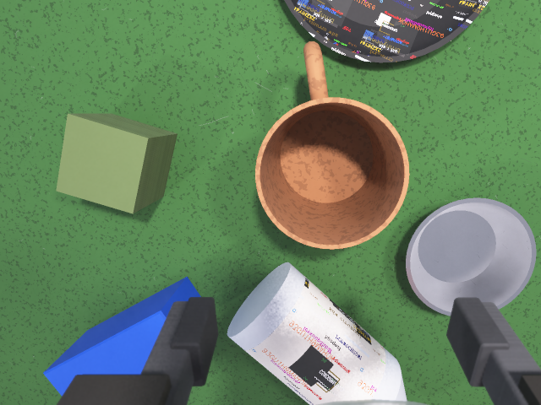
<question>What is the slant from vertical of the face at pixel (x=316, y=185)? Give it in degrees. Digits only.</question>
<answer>90</answer>
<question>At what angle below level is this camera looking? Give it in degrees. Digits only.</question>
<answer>75</answer>
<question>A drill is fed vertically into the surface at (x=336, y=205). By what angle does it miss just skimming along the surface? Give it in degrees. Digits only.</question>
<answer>7</answer>
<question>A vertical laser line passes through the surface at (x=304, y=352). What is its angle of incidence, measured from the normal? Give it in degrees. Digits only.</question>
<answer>14</answer>
